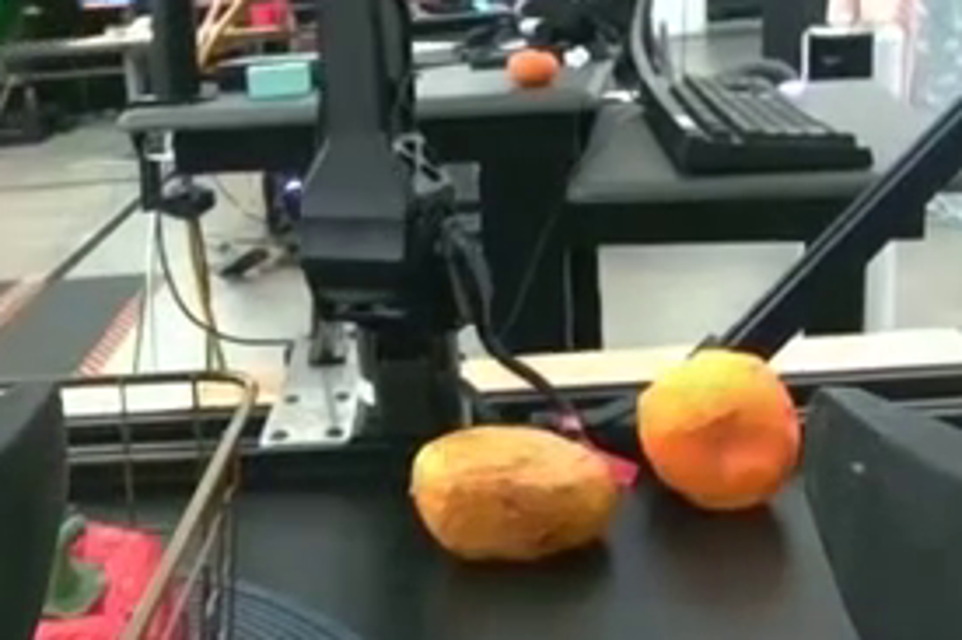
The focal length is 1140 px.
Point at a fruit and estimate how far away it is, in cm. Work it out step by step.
Location: (722, 431)
Edge pixels: (686, 364), (757, 505)
Size in the image = √((757 − 686)² + (505 − 364)²) = 158 px
True size ≈ 7.1 cm
Distance = focal length × true size / size in the image = 1140 × 7.1 / 158 = 51.2 cm
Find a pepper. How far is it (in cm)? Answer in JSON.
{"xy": [106, 557], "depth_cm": 39.9}
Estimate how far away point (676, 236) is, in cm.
95.0
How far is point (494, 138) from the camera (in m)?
0.986
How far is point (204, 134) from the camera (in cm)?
106.8
